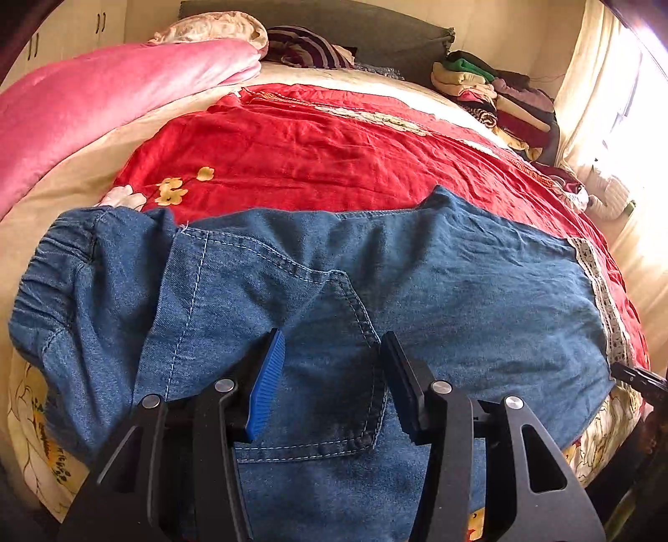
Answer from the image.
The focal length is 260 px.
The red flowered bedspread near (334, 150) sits twenty-four centimetres from the camera.
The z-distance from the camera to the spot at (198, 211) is sixteen centimetres.
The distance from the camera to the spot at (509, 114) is one hundred seventeen centimetres.
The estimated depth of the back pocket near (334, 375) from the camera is ten centimetres.
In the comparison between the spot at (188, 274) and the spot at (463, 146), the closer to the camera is the spot at (188, 274).
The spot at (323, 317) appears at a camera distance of twelve centimetres.
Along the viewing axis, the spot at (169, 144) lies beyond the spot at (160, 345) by ten centimetres.
